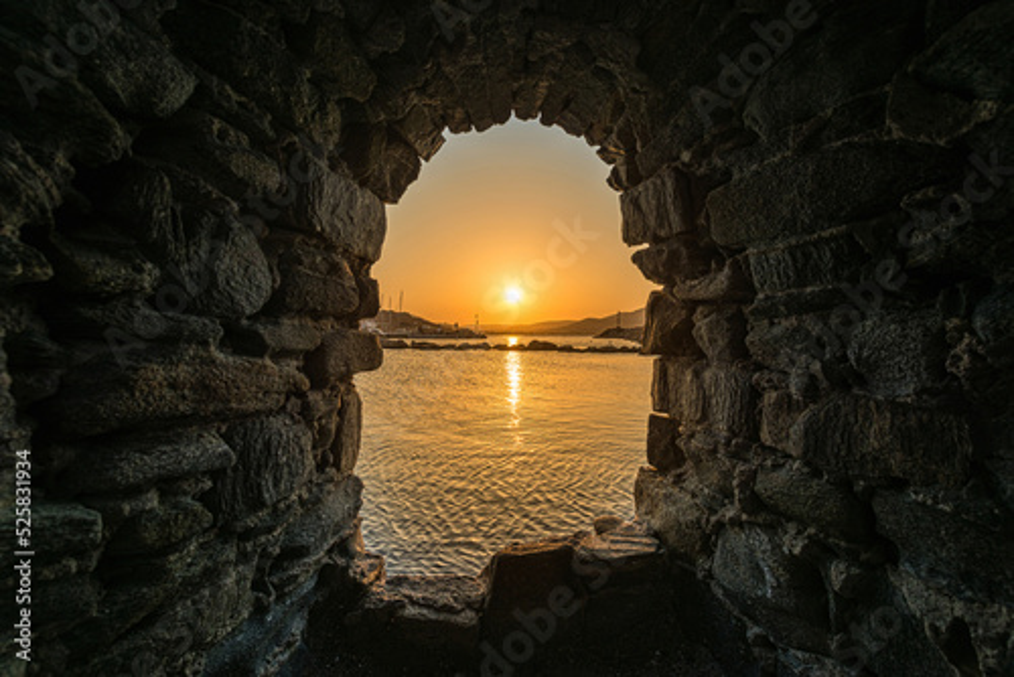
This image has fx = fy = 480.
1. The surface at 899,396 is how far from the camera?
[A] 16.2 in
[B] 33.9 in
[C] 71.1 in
[B]
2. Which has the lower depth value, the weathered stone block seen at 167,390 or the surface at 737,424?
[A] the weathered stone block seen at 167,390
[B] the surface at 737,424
[A]
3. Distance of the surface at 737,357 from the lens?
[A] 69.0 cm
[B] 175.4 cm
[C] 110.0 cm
[C]
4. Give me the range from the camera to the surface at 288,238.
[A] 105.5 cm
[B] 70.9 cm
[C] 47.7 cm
[A]
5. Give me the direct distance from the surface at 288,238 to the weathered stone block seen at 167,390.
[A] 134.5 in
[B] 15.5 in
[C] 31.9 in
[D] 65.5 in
[B]
